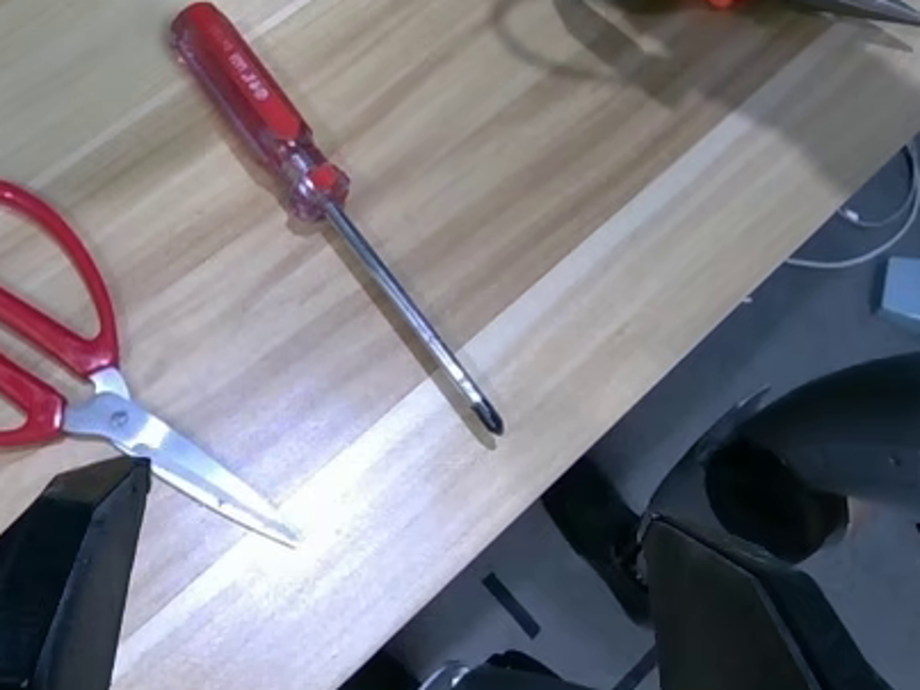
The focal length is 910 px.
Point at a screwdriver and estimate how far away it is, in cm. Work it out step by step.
Location: (208, 44)
Edges: (182, 12), (499, 433)
Span in the image = √((499 − 182)² + (433 − 12)²) = 527 px
Real span ≈ 18.2 cm
Distance from the camera = focal length × real span ÷ span in the image = 910 × 18.2 ÷ 527 = 31.4 cm
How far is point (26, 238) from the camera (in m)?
0.310
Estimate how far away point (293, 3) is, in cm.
33.7
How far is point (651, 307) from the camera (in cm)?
30.4
